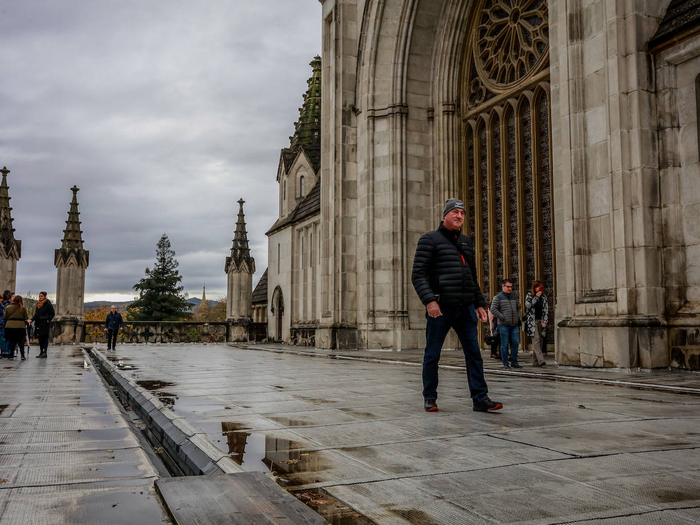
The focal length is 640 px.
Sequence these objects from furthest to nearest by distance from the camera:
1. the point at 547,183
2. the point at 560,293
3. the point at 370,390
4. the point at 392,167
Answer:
the point at 392,167
the point at 547,183
the point at 560,293
the point at 370,390

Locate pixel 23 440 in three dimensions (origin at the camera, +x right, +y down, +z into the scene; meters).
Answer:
(-2.15, 1.17, 4.20)

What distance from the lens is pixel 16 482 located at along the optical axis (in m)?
3.06

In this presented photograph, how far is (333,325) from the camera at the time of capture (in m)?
19.8

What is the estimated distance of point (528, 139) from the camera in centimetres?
1655

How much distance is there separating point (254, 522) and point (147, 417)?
3577 mm

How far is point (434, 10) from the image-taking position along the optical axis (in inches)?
749

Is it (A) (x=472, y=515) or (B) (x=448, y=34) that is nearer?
(A) (x=472, y=515)

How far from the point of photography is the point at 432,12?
19.0 meters

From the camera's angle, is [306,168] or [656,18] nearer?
[656,18]

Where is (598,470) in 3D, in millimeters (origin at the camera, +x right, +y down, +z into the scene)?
(1273, 1069, 3284)

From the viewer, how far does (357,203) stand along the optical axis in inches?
805

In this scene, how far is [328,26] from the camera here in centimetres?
2197

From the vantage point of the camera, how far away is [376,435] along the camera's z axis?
14.2 ft

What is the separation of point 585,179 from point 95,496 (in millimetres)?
10051

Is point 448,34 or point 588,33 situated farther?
point 448,34

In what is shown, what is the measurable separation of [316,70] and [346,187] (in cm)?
1339

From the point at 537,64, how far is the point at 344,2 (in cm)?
816

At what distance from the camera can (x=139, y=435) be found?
462 centimetres

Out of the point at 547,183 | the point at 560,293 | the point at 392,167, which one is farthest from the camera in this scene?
the point at 392,167

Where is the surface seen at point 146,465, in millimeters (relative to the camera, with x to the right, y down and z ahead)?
(-1089, 1088, 3418)

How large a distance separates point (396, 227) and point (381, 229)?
20.1 inches

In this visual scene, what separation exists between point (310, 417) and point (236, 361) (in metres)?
9.28
